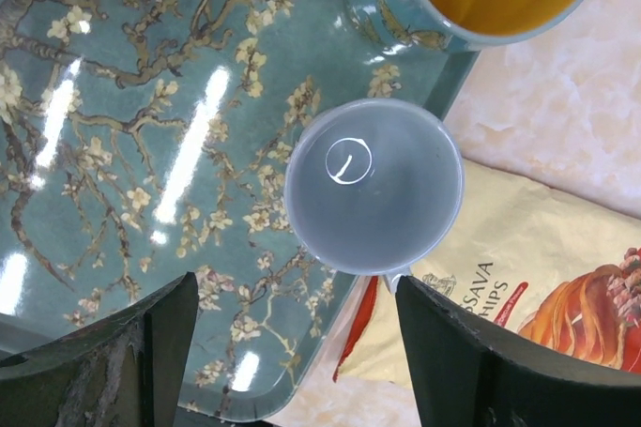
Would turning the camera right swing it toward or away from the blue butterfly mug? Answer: Toward
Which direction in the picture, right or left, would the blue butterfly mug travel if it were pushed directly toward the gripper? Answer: Left
